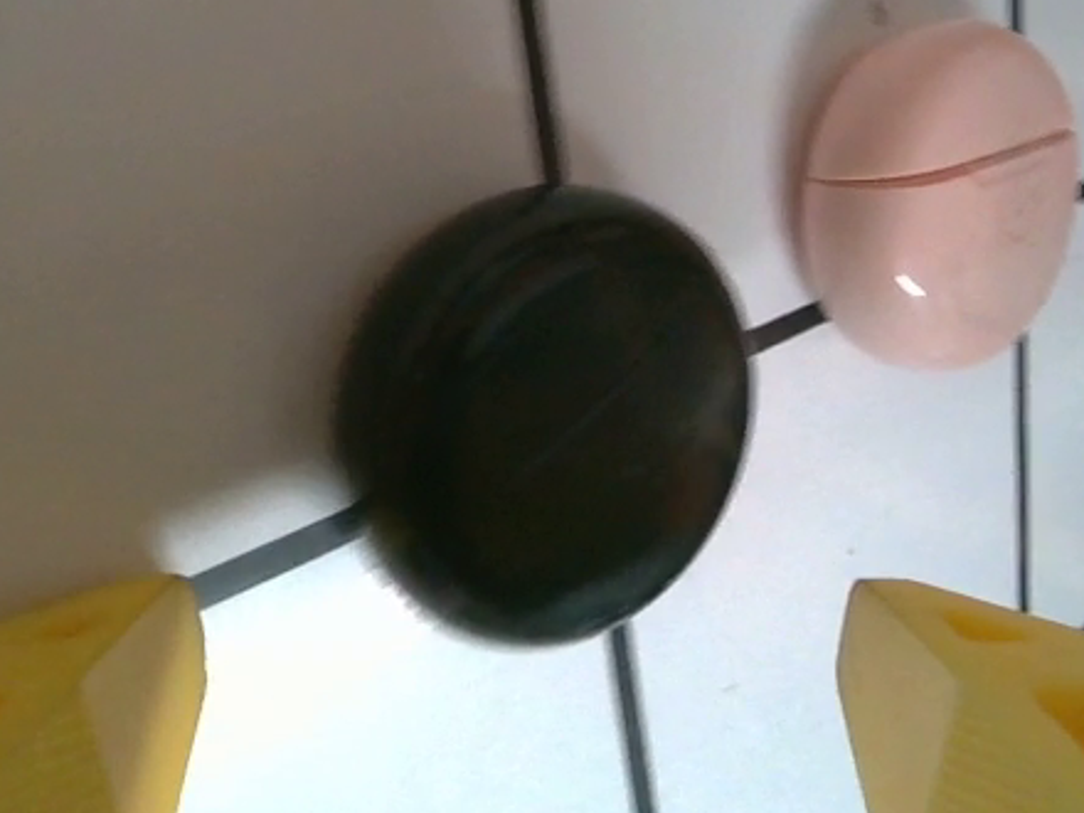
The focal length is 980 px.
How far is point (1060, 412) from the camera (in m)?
0.192
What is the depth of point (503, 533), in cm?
9.4
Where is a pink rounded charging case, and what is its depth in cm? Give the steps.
Position in the image: (942, 190)
Edge pixels: (937, 25), (937, 368)
Size in the image = 368 − 25 = 343 px
Real size ≈ 4.7 cm
Depth = focal length × real size ÷ size in the image = 980 × 4.7 ÷ 343 = 13.4 cm
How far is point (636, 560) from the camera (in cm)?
10.3
